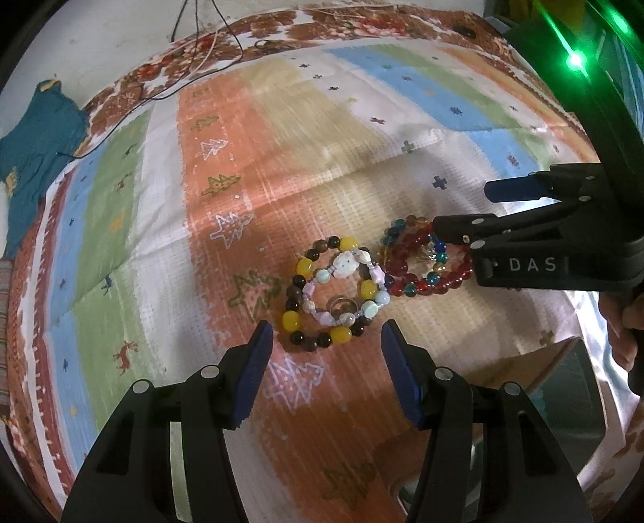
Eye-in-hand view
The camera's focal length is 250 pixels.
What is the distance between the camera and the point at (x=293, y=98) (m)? 0.290
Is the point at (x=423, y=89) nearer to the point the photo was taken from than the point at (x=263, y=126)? No
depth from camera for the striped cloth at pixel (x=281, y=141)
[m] 0.249
